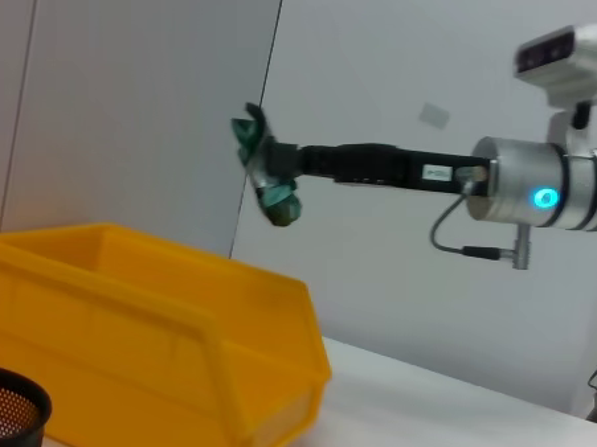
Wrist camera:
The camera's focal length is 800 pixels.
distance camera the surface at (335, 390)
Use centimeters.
72.7 cm
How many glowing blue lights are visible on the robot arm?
There is one glowing blue light.
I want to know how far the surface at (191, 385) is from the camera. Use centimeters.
47.9 cm
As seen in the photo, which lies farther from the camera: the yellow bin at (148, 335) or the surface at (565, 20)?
the surface at (565, 20)
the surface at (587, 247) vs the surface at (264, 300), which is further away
the surface at (587, 247)
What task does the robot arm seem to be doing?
Moving a held object near a bin
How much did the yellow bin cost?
Can't tell from the photo
